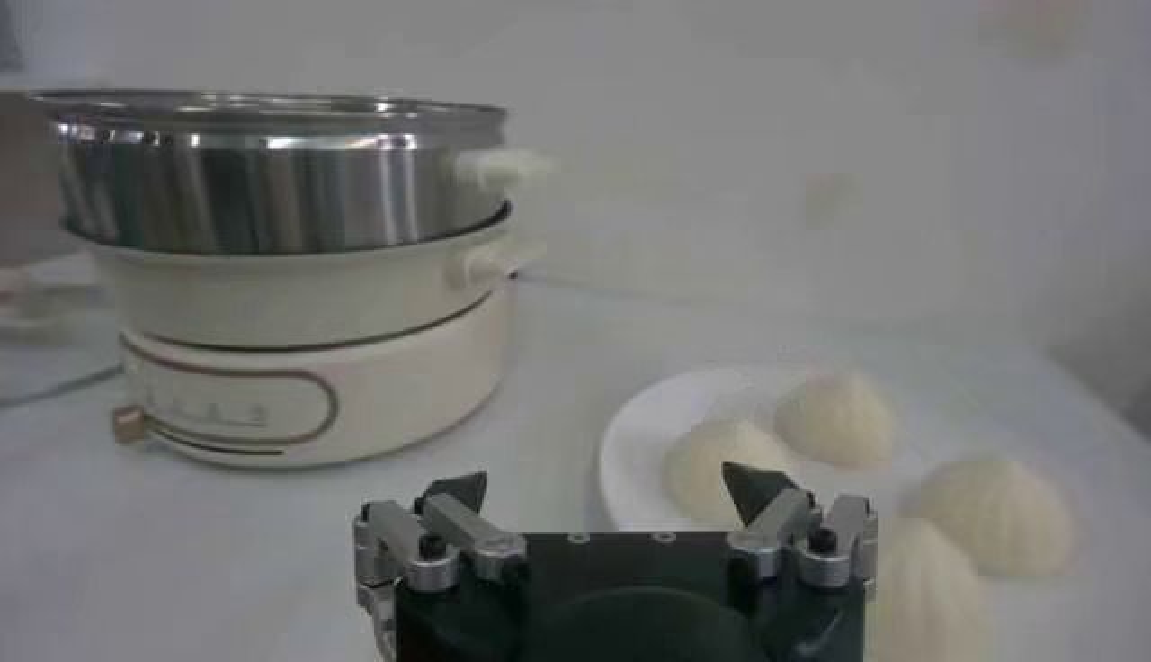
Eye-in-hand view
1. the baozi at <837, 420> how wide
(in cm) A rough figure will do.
9
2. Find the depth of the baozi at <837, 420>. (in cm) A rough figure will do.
44
